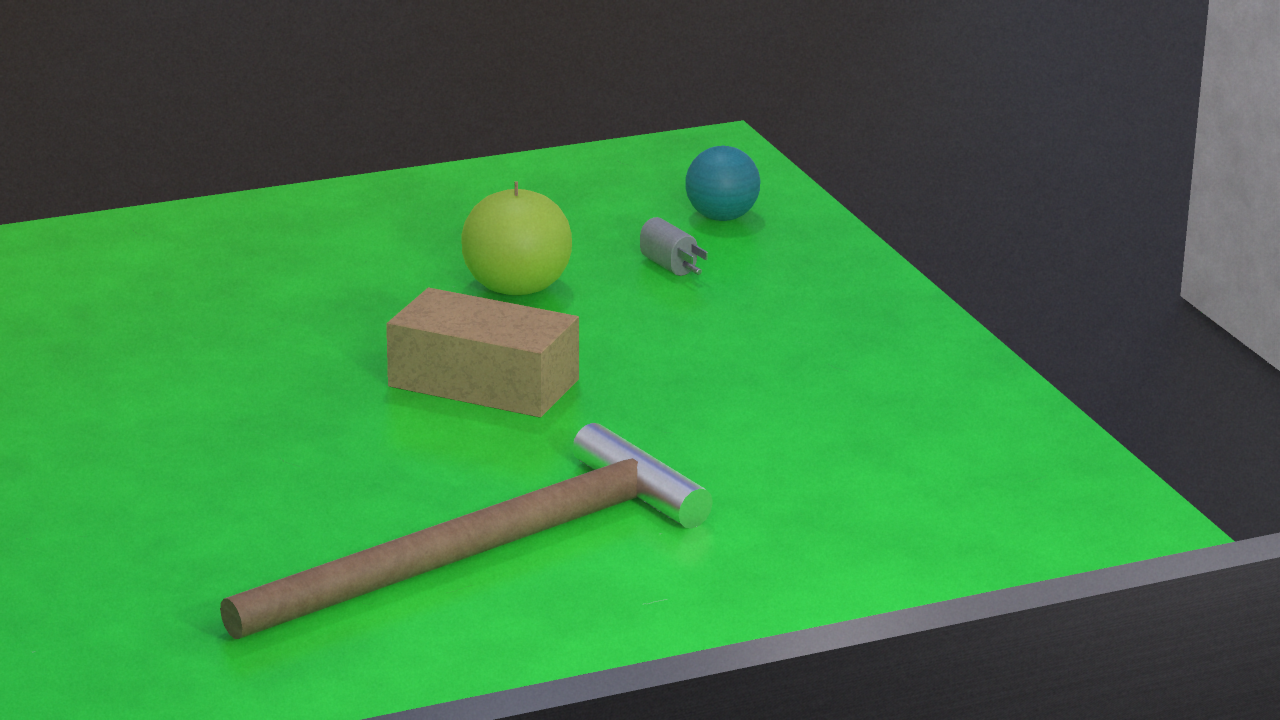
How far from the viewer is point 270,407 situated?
6.804 ft

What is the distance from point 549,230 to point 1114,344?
1655 millimetres

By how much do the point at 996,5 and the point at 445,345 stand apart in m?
2.874

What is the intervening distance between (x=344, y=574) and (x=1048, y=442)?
494mm

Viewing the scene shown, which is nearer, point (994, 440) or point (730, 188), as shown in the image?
point (994, 440)

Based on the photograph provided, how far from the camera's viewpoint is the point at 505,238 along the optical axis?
219.4 centimetres

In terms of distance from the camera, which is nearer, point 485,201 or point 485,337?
point 485,337

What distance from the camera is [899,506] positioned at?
1961 mm

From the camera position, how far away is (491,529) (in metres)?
1.889

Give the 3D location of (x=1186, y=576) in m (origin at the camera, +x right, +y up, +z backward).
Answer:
(0.249, -0.099, -1.423)

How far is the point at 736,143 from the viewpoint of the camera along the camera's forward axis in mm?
2503

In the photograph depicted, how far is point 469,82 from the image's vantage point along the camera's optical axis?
176.63 inches

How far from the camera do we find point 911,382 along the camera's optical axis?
2119 mm

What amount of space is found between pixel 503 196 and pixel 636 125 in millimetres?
2141

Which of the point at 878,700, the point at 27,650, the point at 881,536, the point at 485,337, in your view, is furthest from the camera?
the point at 485,337

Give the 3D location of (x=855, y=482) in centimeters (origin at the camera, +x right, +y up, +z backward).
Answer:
(13.7, -7.8, -198.9)

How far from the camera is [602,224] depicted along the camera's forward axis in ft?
7.723
